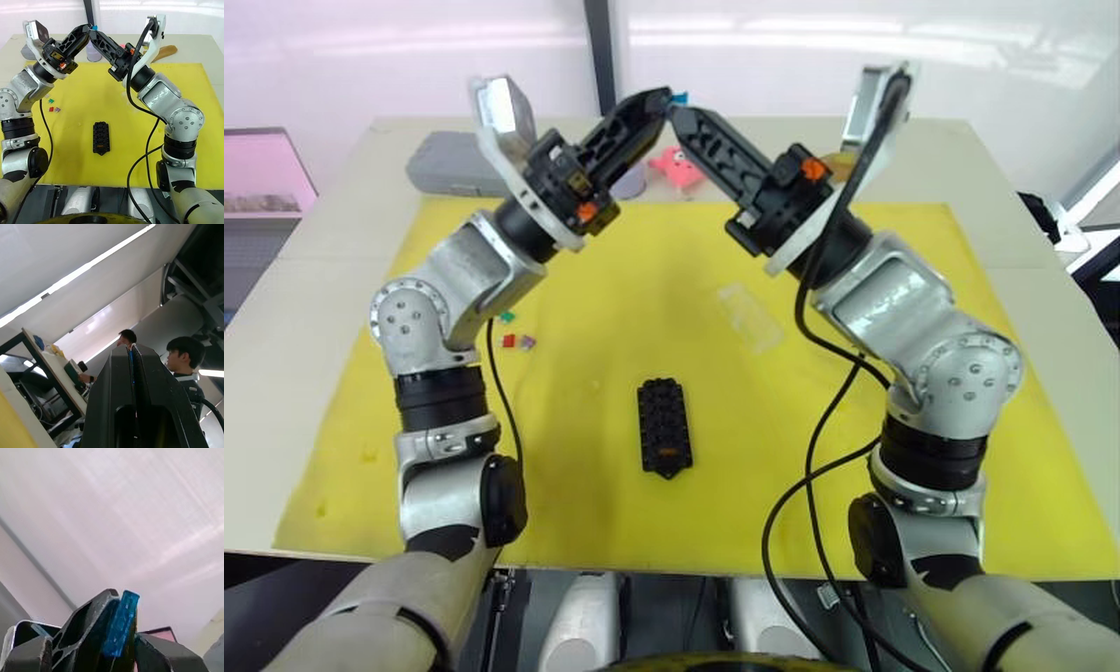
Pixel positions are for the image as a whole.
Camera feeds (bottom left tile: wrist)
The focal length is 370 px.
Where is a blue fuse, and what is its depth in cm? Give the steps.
Position in the image: (120, 623)
Edge pixels: (110, 656), (132, 592)
Size in the image = sqrt((132 - 110)**2 + (656 - 592)**2) = 68 px
Physical size ~ 1.8 cm
Distance from the camera = focal length * physical size / size in the image = 370 * 1.8 / 68 = 9.8 cm
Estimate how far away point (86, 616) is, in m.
0.111
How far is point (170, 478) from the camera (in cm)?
85.7
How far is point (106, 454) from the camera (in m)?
0.936
